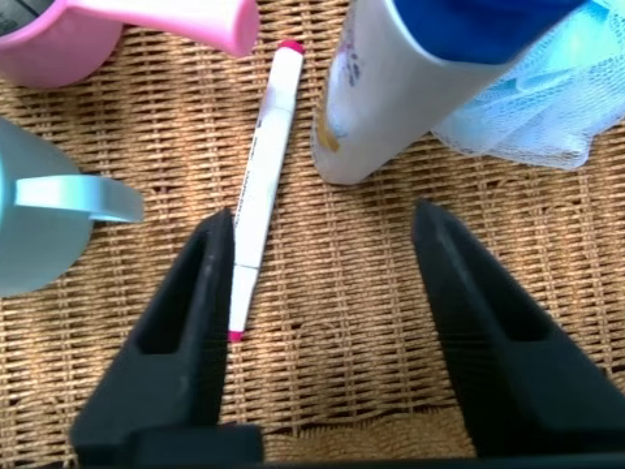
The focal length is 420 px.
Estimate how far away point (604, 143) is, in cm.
23.8
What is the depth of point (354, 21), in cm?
10.2
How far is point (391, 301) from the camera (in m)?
0.225
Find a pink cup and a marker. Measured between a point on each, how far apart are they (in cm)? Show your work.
Pink cup: pixel (63, 31), depth ~ 17.5 cm
Marker: pixel (259, 183), depth ~ 21.8 cm
Gap across the image ~ 9.9 cm
Depth gap = 21.8 - 17.5 = 4.3 cm
Distance = sqrt(gap across the image**2 + depth gap**2) = sqrt(9.9**2 + 4.3**2) = 10.8 cm
